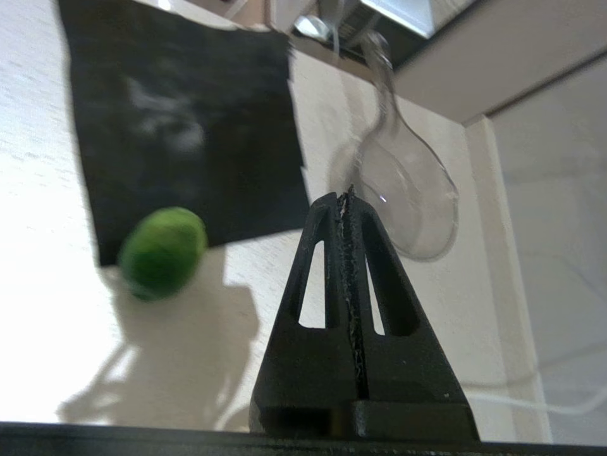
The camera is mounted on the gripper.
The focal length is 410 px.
Estimate, in the real 3D scene, the distance from the surface at [279, 161] to the lime seen at [163, 251]. Roughly is fine.
8 inches
does the camera sit more than 7 inches from the lime seen at [163, 251]
True or false?
True
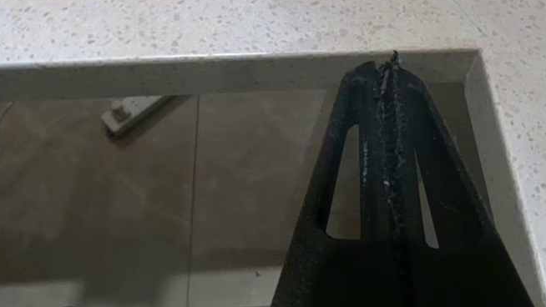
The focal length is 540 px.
Estimate, in the real 3D scene, the distance from the surface at [197, 244] to the surface at [503, 67]. Roughly is fine.
41 inches
does the camera sit more than 90 inches from the surface at [21, 299]
True or false?
False
